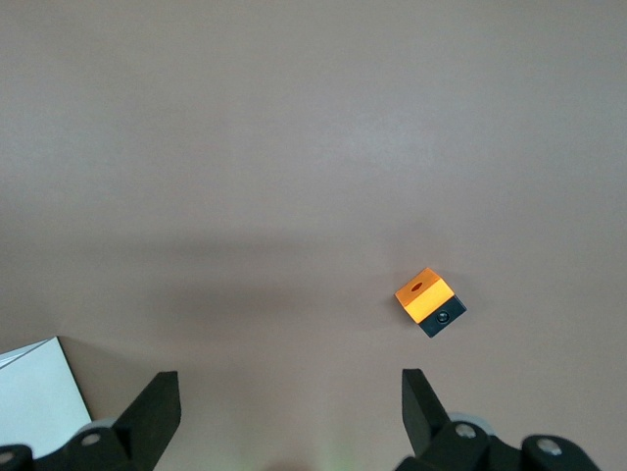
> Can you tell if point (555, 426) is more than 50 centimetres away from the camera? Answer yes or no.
Yes
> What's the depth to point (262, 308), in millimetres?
647 millimetres
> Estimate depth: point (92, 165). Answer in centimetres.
61 centimetres
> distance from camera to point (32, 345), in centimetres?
64 centimetres
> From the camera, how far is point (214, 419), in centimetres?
68 centimetres
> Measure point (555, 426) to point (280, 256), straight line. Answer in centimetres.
58 centimetres
